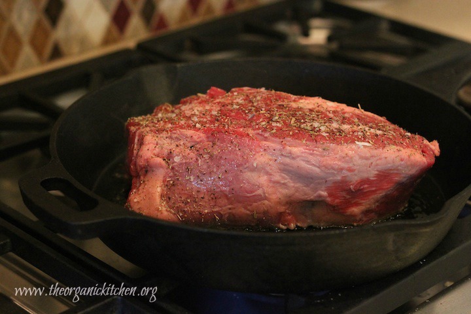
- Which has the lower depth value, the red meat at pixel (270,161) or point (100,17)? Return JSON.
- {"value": "red meat at pixel (270,161)"}
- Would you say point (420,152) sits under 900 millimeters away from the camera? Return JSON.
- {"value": true}
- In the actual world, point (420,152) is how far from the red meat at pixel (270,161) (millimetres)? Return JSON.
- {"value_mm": 108}
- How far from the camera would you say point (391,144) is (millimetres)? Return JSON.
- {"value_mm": 631}
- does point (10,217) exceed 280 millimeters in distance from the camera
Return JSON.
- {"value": true}
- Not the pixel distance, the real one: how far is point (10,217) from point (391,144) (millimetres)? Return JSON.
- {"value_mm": 273}
